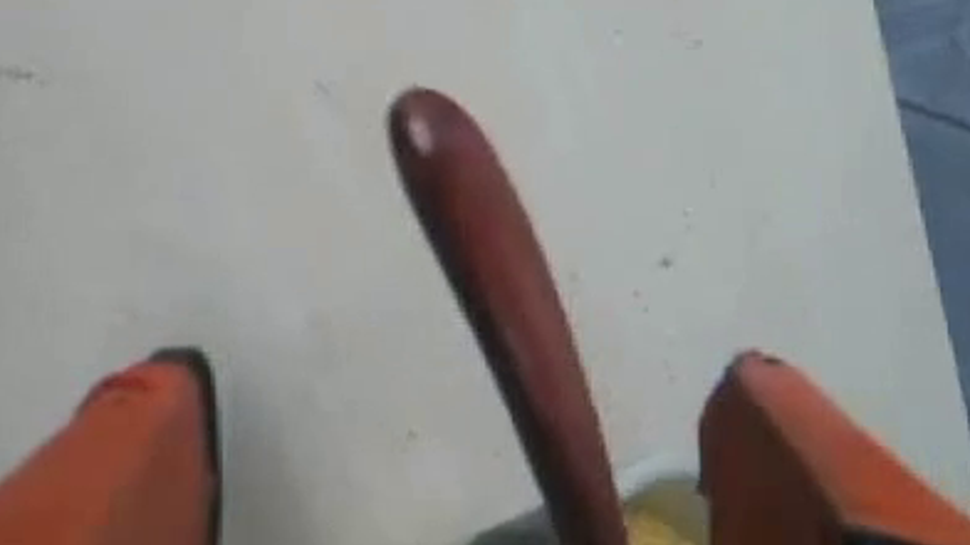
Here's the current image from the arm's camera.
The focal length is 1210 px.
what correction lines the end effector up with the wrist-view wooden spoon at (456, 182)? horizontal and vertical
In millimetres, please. left 2mm, up 12mm
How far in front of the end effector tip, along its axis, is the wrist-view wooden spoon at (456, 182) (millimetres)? roughly 35mm
